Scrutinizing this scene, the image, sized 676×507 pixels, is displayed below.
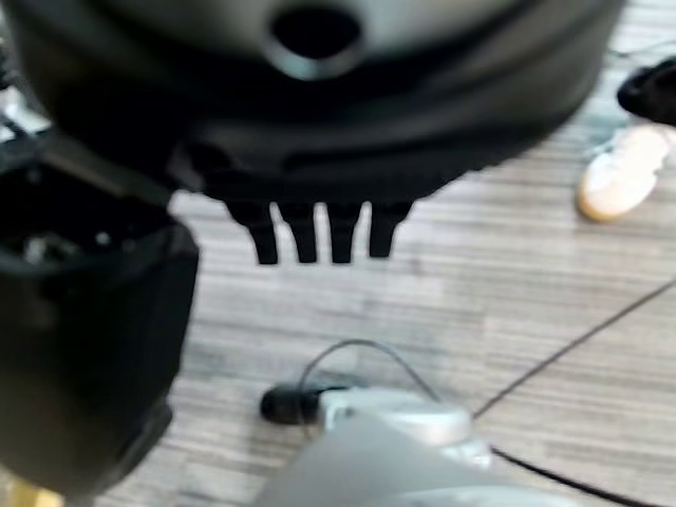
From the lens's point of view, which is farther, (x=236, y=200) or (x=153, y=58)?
(x=236, y=200)

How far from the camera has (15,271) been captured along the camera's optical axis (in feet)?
0.20

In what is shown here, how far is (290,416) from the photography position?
504 millimetres

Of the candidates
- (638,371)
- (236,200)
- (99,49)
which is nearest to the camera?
(99,49)

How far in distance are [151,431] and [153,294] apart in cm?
5.8

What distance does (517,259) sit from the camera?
55.8cm

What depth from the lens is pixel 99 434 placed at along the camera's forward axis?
0.08m

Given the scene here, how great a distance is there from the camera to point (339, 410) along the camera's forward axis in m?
0.28

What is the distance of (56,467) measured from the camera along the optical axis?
0.273 feet

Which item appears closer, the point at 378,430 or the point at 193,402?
the point at 378,430

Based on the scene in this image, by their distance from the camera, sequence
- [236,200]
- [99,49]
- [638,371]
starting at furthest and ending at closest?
[638,371] > [236,200] > [99,49]

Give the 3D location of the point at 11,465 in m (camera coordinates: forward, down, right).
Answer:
(0.085, 0.055, -0.089)

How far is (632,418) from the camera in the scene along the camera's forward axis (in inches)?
18.63

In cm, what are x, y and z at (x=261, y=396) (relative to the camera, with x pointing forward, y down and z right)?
(53.9, 22.4, -12.6)

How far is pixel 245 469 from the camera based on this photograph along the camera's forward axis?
519 millimetres

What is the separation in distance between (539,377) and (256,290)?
50.1cm

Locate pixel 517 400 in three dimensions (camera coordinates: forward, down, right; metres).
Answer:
(0.499, 0.214, 0.285)

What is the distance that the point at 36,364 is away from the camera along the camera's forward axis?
0.07 m

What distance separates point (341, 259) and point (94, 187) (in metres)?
0.09

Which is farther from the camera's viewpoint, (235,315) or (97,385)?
(235,315)

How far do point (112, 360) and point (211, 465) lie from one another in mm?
567

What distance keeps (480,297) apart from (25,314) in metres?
0.58

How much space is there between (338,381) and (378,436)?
0.37 meters
